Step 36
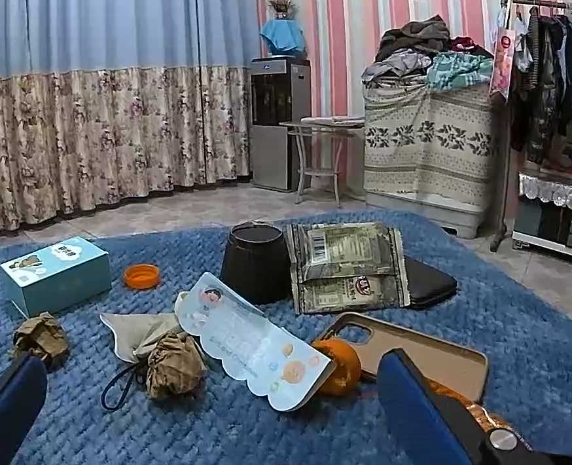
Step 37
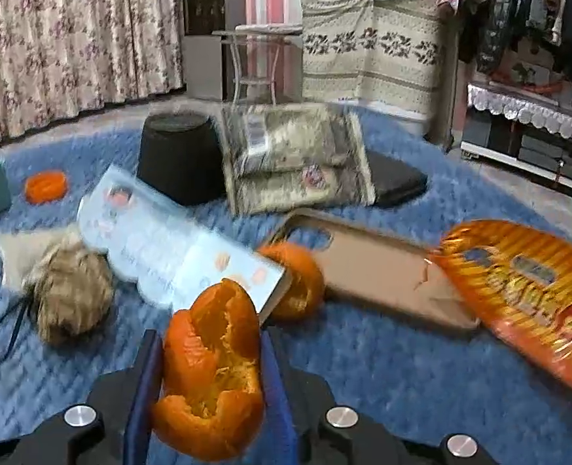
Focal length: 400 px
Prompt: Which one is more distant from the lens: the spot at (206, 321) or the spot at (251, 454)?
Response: The spot at (251, 454)

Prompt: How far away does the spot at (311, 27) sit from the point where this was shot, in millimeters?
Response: 2089 millimeters

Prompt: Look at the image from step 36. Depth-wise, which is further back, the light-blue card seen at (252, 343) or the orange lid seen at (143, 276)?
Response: The orange lid

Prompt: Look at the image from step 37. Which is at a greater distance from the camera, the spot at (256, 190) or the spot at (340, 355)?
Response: The spot at (256, 190)

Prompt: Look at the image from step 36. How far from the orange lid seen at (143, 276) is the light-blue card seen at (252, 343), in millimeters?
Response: 194 millimeters

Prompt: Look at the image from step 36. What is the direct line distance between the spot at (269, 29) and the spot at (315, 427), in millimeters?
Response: 3086 millimeters

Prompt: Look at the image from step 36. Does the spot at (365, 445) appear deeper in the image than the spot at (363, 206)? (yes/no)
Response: No

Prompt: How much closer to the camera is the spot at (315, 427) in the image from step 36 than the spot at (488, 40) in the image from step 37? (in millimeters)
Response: 1328 millimeters

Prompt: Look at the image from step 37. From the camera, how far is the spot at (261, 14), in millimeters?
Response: 2677 millimeters

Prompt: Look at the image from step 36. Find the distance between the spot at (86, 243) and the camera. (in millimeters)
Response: 426 millimeters

